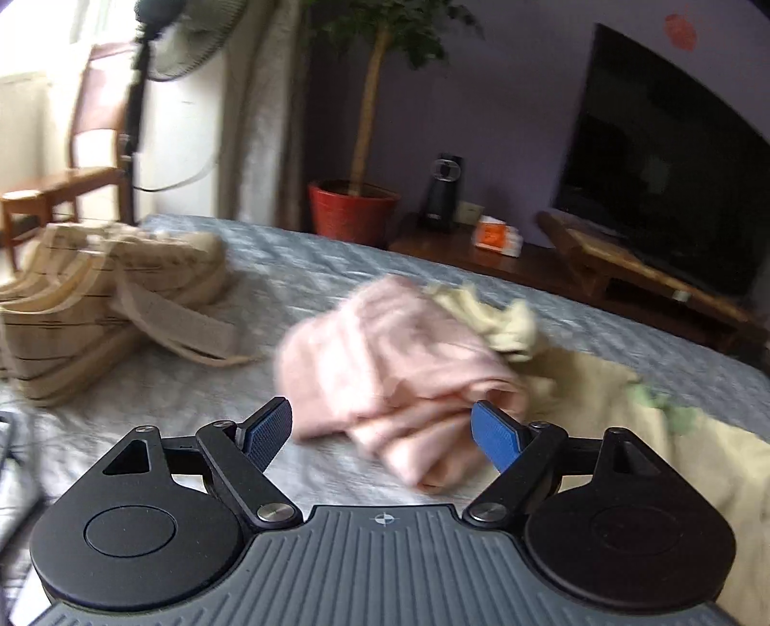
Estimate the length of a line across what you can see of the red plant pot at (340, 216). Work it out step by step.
Actual size ≈ 21.3 cm
Opposite edges: (311, 205), (389, 218)
Size in the image = √((389 − 311)² + (218 − 205)²) = 79 px
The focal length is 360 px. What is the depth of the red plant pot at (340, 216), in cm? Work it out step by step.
Depth = focal length × actual size / size in the image = 360 × 21.3 / 79 = 97.1 cm
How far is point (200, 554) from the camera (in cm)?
4.9
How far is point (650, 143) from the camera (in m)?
0.750
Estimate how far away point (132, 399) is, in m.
0.201
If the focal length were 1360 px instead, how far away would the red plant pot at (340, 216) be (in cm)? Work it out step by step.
Depth = focal length × actual size / size in the image = 1360 × 21.3 / 79 = 366.7 cm
